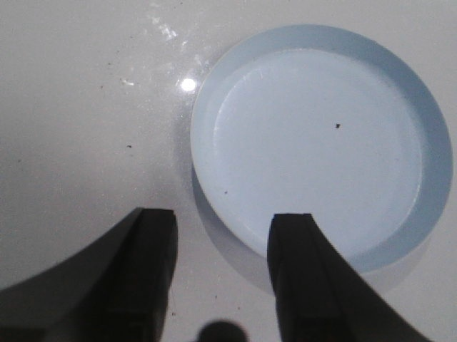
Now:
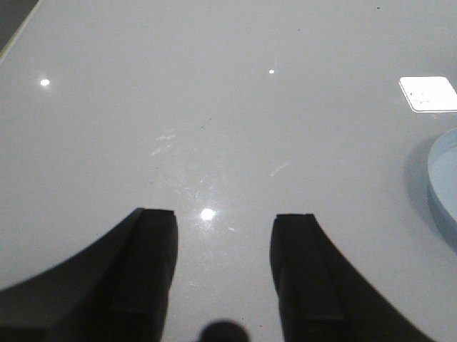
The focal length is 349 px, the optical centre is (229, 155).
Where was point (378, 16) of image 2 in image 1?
out of view
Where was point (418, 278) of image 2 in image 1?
[445, 255]
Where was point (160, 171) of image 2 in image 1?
[115, 70]
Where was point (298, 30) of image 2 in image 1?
out of view
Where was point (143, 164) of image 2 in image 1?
[91, 56]
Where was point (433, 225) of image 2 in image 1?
out of view
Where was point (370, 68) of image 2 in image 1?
out of view
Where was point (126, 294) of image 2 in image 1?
on the gripper
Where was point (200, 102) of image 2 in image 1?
out of view
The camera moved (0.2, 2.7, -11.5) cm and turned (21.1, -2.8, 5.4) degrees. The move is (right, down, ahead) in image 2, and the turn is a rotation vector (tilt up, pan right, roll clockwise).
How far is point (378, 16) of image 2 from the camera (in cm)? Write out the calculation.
Match in image 1: out of view, so can't triangulate
Depth ≈ 60.9 cm
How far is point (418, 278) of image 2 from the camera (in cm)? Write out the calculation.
Match in image 1: (445, 255)
Lens distortion: small
Corrected for the turn = (445, 255) rotated by (-21.1, 2.8, -5.4) degrees = (533, 397)
Parallax in y = 397 − 278 = 119 px
Pixels from centre = 397 − 155 = 242 px
Depth = (focal length × move down − pixels from centre × move ahead) ÷ parallax = (349 × 2.7 − 242 × (-11.5)) ÷ 119 = (942.3 − (-2783)) ÷ 119 = 3725.3 ÷ 119 = 31.3 cm
